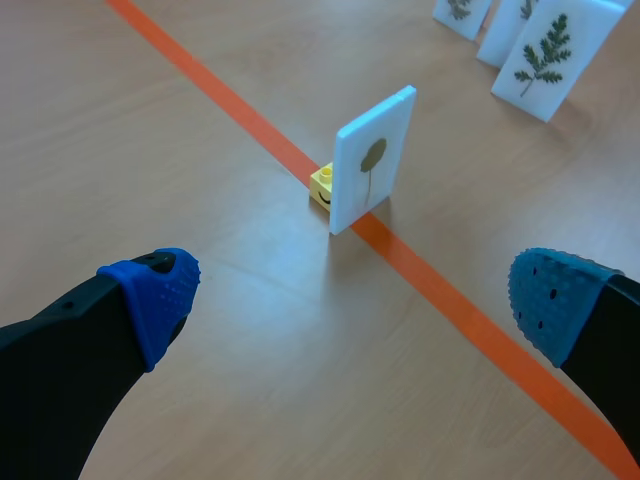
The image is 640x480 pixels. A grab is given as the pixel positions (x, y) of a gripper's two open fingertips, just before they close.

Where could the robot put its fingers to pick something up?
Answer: [[317, 180], [417, 133]]

